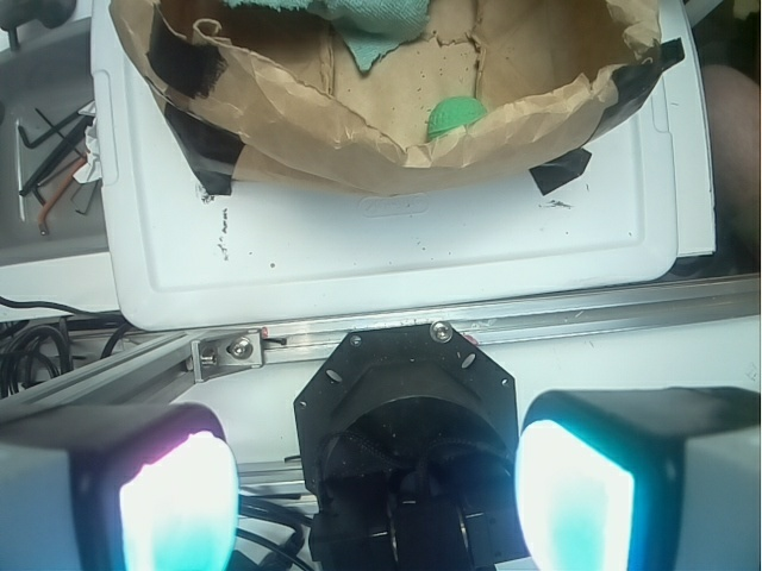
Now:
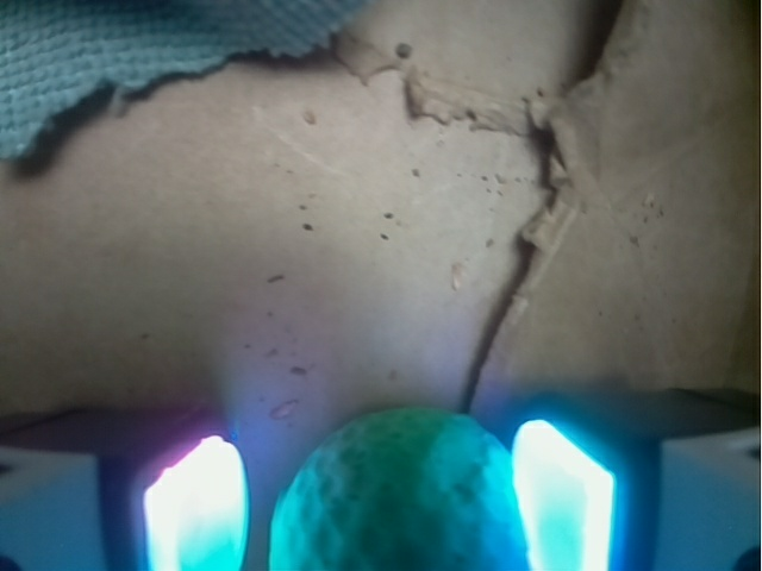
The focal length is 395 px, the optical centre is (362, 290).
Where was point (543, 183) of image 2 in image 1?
[476, 51]
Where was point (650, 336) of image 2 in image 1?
[519, 80]
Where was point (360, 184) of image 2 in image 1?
[432, 63]
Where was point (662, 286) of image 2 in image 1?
[519, 67]
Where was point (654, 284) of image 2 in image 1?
[516, 67]
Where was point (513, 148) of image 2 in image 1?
[466, 45]
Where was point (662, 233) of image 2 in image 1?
[514, 53]
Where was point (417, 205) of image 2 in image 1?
[446, 64]
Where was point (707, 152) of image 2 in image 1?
[524, 27]
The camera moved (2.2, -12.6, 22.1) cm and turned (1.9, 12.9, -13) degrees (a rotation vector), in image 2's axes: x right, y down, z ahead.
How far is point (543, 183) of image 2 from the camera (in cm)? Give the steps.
In image 1: (476, 51)
Lens distortion: too large to triangulate
Estimated depth ~ 6.8 cm
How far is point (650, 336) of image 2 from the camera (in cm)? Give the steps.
In image 1: (519, 80)
Lens distortion: too large to triangulate
Estimated depth ~ 7.2 cm
